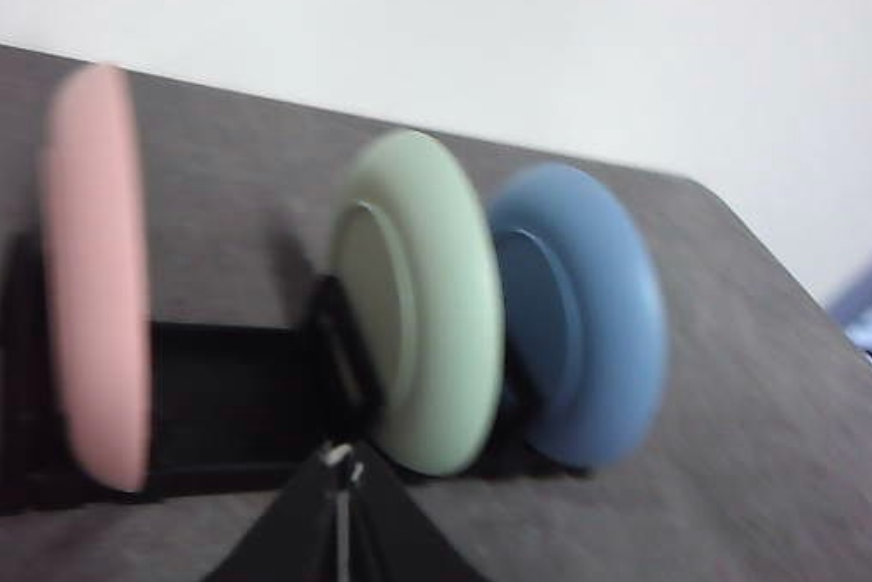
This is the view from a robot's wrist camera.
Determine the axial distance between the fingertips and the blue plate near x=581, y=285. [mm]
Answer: About 297 mm.
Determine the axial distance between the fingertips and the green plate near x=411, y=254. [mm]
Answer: About 259 mm.
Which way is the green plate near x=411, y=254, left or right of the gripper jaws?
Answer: Right.
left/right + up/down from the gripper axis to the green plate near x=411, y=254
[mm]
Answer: Right 33 mm, down 51 mm.
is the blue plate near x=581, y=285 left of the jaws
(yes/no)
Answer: No.
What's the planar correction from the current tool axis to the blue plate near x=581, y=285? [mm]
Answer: Right 129 mm, down 81 mm.
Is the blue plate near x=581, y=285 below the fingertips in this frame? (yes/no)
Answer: No.
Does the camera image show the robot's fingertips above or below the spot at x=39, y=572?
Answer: Above.
